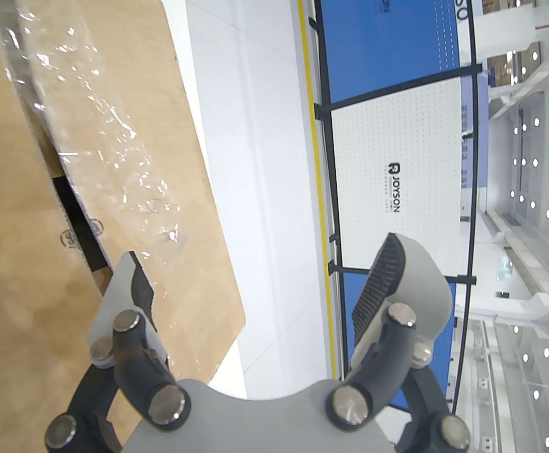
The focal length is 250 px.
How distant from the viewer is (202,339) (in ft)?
0.724

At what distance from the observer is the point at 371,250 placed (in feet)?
7.599

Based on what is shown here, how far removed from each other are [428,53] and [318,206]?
4.623 ft

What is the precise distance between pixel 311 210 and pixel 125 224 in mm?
2037

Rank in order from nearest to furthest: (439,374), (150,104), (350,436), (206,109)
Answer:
(350,436)
(150,104)
(206,109)
(439,374)

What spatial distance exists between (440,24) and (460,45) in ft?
0.669

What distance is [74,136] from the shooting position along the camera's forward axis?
14.0cm

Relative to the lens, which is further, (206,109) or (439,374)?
(439,374)

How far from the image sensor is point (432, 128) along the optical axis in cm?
184.0

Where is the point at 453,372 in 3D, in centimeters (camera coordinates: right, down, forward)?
(156.8, 129.0, 214.4)

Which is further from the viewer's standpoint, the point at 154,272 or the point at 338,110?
the point at 338,110

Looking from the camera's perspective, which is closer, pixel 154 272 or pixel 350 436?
pixel 350 436

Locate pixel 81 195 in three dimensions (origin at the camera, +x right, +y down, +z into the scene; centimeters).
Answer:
(-11.6, -1.8, 14.3)

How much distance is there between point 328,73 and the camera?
2.183 metres

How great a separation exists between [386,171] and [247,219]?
52.15 inches

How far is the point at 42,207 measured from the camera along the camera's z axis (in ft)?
0.400

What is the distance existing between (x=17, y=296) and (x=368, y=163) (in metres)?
2.322

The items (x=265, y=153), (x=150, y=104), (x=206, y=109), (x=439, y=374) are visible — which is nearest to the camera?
(x=150, y=104)

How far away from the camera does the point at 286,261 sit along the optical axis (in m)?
1.849

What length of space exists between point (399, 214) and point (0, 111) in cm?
232.2

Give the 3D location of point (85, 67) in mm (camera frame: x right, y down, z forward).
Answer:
(-117, -98, 144)

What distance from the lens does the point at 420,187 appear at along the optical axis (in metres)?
1.978

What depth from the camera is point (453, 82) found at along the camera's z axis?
1.695 metres
